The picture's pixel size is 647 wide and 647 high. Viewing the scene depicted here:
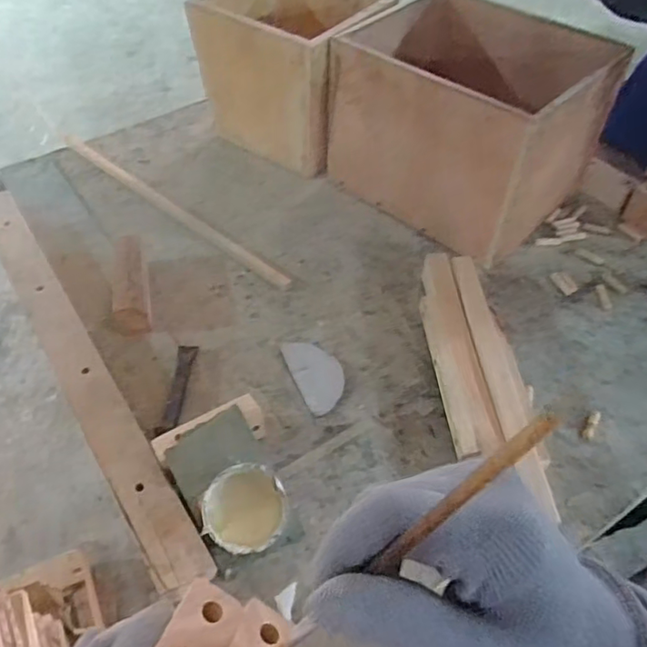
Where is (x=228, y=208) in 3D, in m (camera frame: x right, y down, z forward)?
(-0.161, -0.194, 0.992)

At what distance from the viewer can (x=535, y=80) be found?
95.5 centimetres

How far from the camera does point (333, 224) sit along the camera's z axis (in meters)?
0.95

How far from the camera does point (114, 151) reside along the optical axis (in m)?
1.08

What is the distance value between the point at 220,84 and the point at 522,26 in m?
0.49

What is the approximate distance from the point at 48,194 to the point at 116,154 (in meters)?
0.15

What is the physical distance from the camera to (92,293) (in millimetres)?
825

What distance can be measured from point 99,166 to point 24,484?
0.92m

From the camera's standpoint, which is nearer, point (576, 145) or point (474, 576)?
point (474, 576)

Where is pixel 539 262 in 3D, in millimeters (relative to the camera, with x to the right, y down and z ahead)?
(324, -92, 900)

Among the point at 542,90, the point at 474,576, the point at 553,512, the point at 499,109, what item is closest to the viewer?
the point at 474,576

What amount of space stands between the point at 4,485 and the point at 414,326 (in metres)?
1.27

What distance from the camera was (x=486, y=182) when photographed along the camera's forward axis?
2.614ft

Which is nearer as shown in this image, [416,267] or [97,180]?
[416,267]

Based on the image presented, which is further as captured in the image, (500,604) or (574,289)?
(574,289)

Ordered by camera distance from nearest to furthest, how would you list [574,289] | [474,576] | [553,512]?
[474,576], [553,512], [574,289]

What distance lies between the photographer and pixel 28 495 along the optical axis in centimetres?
148.1

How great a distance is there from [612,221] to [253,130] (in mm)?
613

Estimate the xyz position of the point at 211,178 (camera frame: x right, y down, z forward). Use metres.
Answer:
(-0.198, -0.255, 1.034)

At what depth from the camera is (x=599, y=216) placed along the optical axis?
0.96m

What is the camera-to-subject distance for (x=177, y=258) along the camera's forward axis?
0.89 metres

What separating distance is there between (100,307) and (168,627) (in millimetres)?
625

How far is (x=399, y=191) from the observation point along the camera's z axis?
0.93 m
